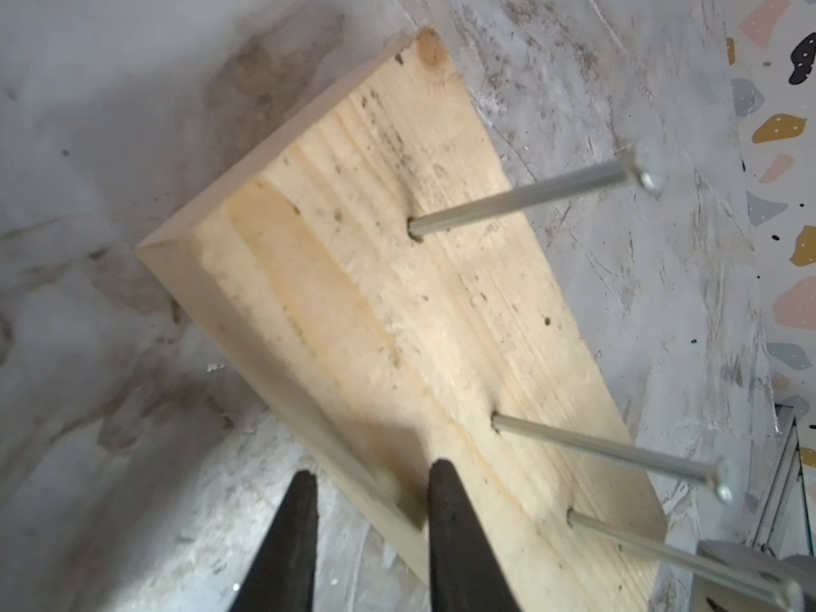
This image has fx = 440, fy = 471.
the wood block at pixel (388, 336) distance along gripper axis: 1.0 cm
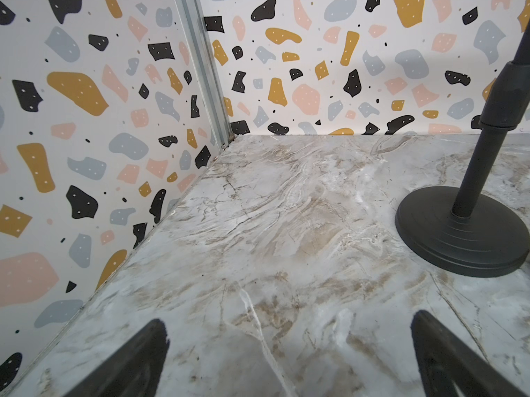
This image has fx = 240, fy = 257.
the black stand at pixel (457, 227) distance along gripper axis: 13.0 cm
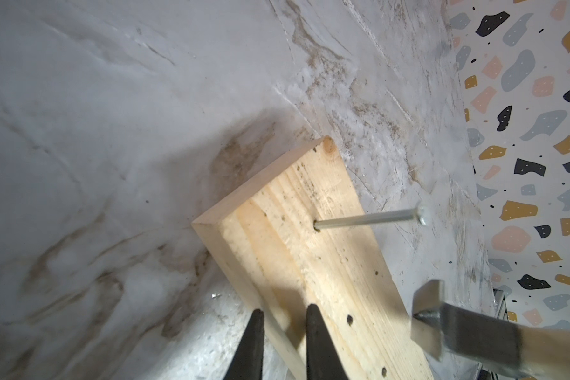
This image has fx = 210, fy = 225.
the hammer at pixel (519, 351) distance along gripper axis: 0.6 cm
